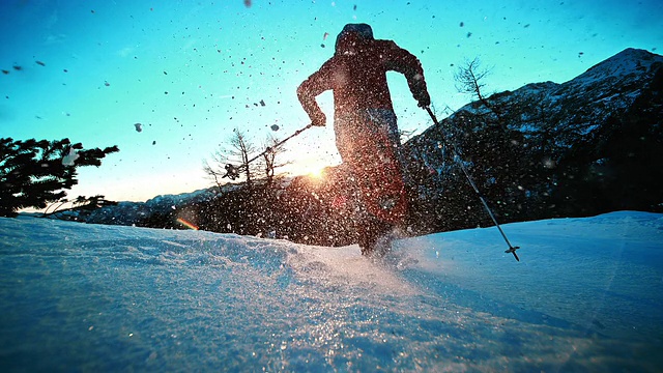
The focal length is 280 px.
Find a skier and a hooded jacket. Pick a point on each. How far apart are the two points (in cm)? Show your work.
Skier: at (368, 123), depth ≈ 206.2 cm
Hooded jacket: at (362, 74), depth ≈ 221.7 cm
Difference across the image ≈ 42.7 cm
Depth difference = 221.7 - 206.2 = 15.5 cm
Total distance = √(difference across the image² + depth difference²) = √(42.7² + 15.5²) = 45.4 cm
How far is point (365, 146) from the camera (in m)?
2.042
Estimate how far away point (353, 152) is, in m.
2.093
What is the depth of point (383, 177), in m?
2.015
